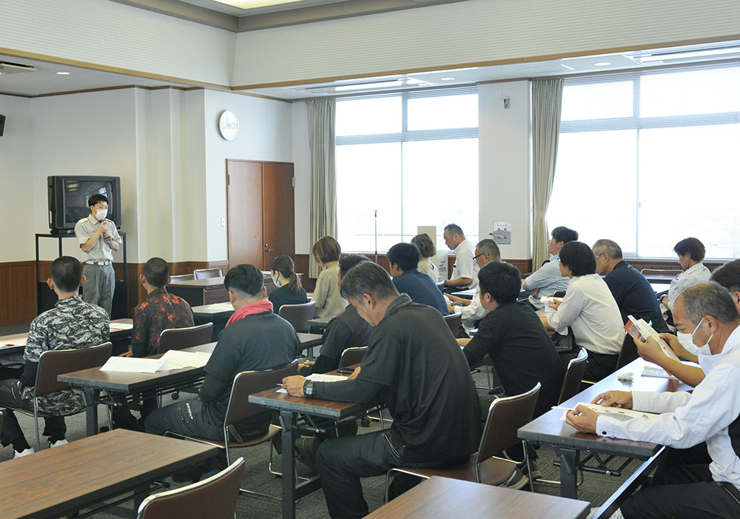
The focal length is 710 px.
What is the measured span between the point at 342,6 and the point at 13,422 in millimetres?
6129

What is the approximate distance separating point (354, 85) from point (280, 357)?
6.47 m

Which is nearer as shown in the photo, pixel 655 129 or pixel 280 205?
pixel 655 129

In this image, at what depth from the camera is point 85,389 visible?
359cm

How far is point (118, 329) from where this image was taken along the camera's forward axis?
4980mm

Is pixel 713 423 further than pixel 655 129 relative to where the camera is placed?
No

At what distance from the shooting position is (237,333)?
3.47 metres

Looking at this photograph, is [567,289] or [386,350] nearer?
[386,350]

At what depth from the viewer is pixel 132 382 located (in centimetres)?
340

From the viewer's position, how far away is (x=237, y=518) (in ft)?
11.8

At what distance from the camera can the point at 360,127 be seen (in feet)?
34.7

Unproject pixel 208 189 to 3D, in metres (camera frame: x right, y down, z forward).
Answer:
(-2.14, -0.93, 9.41)

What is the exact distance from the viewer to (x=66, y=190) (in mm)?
8578

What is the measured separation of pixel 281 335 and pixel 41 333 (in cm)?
155

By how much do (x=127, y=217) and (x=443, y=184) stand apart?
4299 mm

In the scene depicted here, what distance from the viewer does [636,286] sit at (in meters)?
5.16

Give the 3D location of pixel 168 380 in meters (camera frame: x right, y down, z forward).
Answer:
(-1.03, 0.61, 3.62)

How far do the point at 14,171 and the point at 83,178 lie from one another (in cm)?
172

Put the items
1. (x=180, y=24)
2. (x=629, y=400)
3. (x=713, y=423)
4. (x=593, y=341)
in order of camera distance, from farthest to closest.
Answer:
(x=180, y=24), (x=593, y=341), (x=629, y=400), (x=713, y=423)

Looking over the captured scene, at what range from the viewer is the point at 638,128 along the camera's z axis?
28.6 feet

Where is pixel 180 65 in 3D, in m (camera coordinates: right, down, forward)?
(-2.30, -2.35, 8.61)

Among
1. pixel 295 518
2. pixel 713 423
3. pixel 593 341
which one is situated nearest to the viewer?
pixel 713 423

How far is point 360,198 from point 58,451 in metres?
8.52
